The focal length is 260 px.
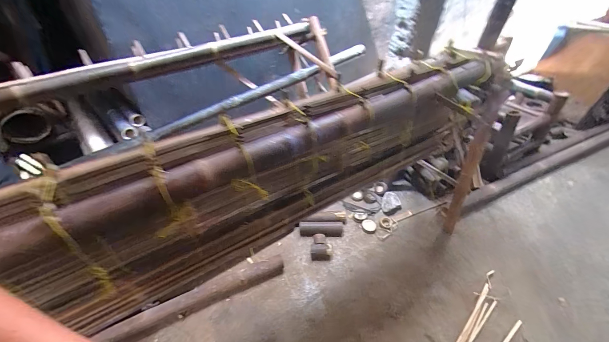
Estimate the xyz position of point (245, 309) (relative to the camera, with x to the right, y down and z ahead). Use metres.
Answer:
(-0.283, 0.661, 1.255)

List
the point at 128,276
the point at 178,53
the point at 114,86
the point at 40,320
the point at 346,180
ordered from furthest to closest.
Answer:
the point at 114,86 > the point at 178,53 > the point at 346,180 > the point at 128,276 > the point at 40,320

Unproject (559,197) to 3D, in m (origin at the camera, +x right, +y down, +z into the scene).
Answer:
(1.667, 0.173, 1.719)

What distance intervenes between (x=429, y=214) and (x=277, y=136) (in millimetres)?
1311

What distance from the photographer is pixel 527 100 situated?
6.930ft

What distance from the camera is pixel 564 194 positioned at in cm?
173.9

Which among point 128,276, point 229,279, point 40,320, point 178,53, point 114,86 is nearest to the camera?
point 40,320

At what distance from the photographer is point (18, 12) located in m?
1.456

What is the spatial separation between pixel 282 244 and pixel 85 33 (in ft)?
4.966

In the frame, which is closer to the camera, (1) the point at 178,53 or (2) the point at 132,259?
(2) the point at 132,259

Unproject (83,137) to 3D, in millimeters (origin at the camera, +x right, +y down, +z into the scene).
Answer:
(-1247, -187, 1482)

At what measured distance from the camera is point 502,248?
1425 millimetres

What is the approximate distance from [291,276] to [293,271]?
27 millimetres

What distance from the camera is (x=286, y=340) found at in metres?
1.169

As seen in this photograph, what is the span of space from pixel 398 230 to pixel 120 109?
5.605 ft

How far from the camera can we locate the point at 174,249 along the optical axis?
0.763m

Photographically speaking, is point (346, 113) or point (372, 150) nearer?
point (346, 113)

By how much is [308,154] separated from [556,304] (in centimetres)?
141.3

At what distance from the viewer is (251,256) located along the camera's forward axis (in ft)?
4.653

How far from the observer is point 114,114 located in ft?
4.830

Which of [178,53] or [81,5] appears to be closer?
[178,53]

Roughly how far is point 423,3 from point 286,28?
2.087ft

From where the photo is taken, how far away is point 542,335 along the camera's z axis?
113.3 cm
